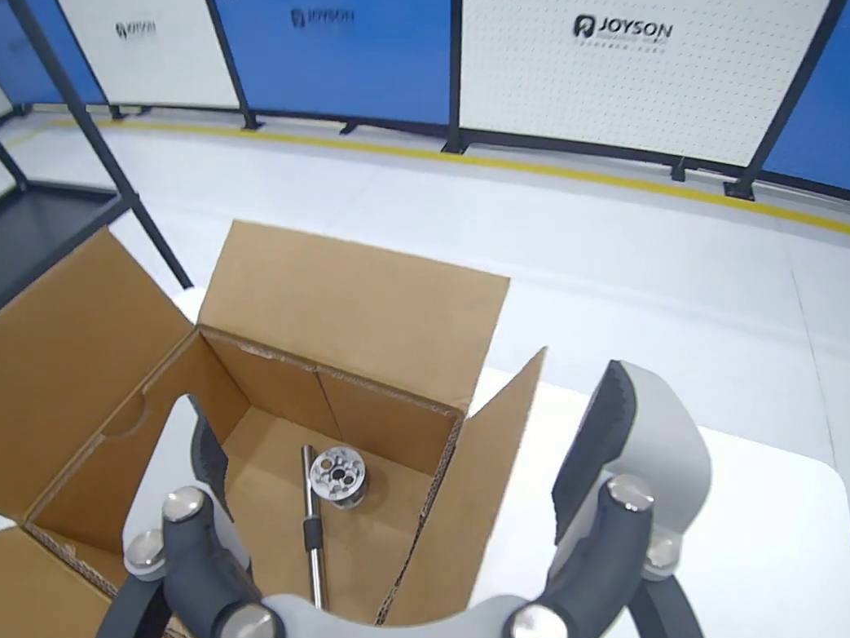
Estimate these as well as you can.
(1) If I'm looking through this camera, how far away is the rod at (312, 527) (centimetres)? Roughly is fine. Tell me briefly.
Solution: Looks like 42 centimeters.
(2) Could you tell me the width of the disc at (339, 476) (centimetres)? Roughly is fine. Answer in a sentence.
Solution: It measures about 6 centimeters.
